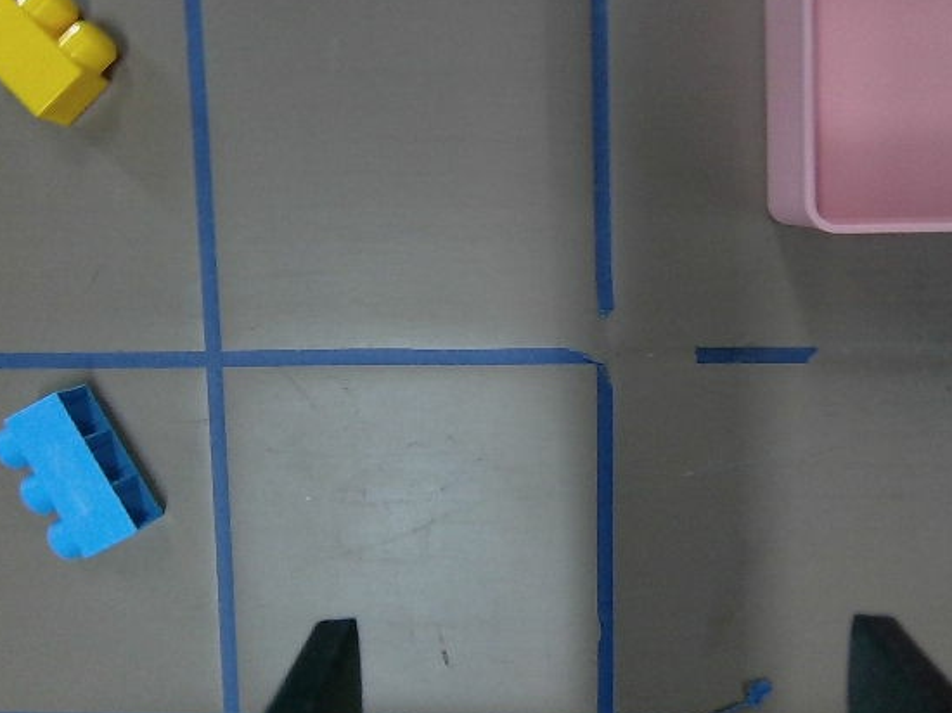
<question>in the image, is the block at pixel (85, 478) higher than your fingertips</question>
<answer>yes</answer>
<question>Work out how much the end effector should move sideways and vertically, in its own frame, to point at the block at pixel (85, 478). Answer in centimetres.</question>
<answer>left 28.6 / down 5.9</answer>
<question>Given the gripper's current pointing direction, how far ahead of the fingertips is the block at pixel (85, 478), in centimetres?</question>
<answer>30.4</answer>
